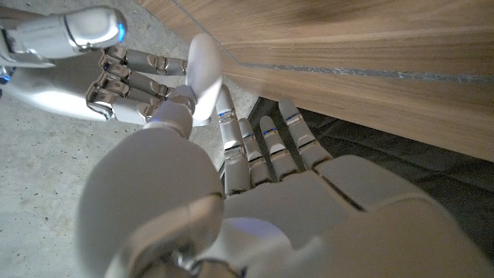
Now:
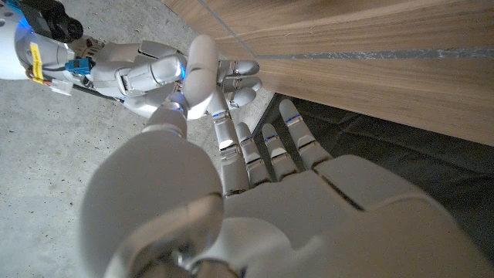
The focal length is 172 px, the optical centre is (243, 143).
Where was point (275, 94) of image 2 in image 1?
[259, 98]
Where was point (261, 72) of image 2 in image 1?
[245, 78]
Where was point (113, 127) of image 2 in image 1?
[92, 136]
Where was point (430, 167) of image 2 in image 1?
[396, 166]
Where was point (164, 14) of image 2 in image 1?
[145, 18]
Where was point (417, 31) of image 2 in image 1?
[381, 56]
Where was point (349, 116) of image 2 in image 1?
[327, 120]
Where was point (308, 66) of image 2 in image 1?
[289, 75]
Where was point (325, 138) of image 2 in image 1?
hidden
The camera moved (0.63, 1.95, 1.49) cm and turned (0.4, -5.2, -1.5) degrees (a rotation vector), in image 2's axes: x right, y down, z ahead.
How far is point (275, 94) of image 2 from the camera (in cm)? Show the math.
Match in image 1: (259, 98)
Lens distortion: small
With the camera's turn undone = (259, 98) rotated by (-0.4, 5.2, 1.5) degrees = (276, 99)
Shift in y = 99 - 94 = 5 px, too small to triangulate
Depth by eye ≈ 83.4 cm
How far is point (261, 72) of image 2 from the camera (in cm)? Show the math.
Match in image 1: (245, 78)
Lens distortion: small, but non-square pixels can throw off triangulation
Depth by eye ≈ 66.1 cm
